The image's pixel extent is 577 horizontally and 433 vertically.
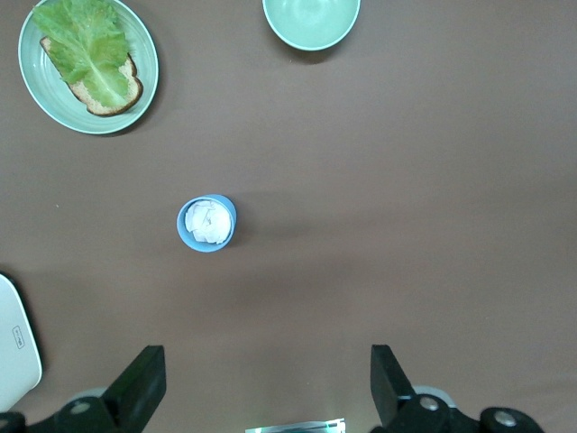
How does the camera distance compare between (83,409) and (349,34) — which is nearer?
(83,409)

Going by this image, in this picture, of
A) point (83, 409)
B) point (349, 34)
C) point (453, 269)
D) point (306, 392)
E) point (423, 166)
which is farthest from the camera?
point (306, 392)

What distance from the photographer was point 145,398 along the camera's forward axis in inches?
5.12

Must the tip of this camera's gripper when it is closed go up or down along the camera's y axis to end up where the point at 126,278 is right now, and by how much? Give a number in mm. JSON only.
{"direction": "down", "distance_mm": 38}

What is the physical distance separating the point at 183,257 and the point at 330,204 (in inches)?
10.51

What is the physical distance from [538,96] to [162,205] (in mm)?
640

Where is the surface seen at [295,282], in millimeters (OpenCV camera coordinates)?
(7, 110, 615)

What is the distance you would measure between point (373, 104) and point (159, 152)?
1.158ft

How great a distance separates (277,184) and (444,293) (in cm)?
35.9

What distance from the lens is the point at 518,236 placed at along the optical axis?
0.611 meters

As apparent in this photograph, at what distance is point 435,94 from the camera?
556 millimetres

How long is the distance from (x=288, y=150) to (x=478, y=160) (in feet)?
1.045

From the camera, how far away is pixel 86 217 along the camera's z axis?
0.580m

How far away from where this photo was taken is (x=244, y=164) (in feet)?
1.870

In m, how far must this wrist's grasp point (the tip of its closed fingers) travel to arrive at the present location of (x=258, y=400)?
0.576

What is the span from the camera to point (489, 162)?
1.910 feet

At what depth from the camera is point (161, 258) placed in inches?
23.57

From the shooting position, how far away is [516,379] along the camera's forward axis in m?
0.671

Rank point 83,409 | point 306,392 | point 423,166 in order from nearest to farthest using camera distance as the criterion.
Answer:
1. point 83,409
2. point 423,166
3. point 306,392

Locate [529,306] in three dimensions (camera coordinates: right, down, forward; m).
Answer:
(0.440, 0.159, 0.640)

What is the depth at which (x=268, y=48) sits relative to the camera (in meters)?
0.534

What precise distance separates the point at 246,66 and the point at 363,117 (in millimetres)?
201

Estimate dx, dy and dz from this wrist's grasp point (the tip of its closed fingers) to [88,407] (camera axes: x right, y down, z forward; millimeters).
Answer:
(-50, -6, -60)

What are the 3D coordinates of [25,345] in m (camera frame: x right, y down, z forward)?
(-0.452, 0.212, 0.589)

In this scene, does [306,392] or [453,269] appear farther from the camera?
[306,392]

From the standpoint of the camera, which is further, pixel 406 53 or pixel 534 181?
pixel 534 181

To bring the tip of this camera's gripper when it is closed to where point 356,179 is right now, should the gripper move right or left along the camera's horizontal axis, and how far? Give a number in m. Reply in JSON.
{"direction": "right", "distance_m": 0.119}
